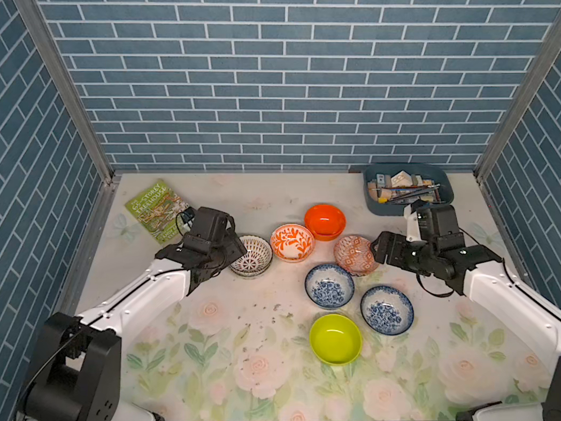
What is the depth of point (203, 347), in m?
0.883
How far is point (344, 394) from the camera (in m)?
0.824
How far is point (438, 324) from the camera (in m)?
0.919
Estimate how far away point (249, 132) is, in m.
1.152
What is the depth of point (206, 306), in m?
0.945
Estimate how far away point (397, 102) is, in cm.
107.7
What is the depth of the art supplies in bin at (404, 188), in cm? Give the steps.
Edge pixels: (367, 188), (440, 188)
Real span: about 21.8 cm
Span in the image = 440 - 367 = 73 px
Focal length: about 390 px
Distance = focal length * real span / span in the image = 390 * 21.8 / 73 = 116.5 cm
